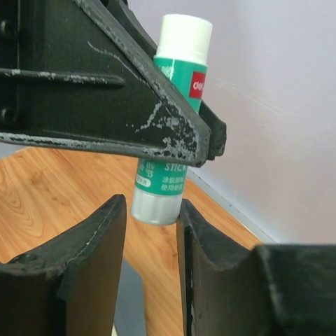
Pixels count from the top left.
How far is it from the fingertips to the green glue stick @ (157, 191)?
~43 mm

